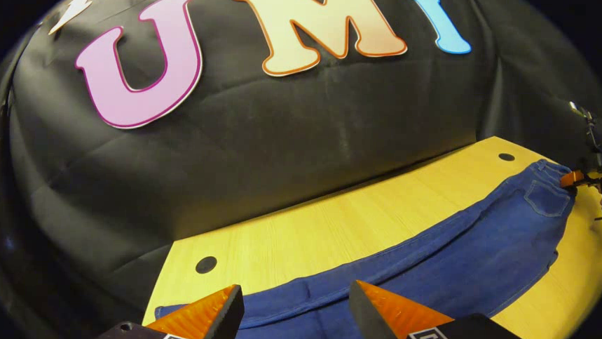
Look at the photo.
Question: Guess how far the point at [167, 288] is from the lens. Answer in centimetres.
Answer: 36.3 centimetres

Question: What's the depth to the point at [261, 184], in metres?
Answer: 0.506 metres

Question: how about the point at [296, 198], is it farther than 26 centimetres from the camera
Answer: yes

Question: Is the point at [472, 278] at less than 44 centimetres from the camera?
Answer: yes

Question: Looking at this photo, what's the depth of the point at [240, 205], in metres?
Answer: 0.524 metres

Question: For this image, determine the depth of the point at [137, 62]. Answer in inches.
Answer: 12.0 inches

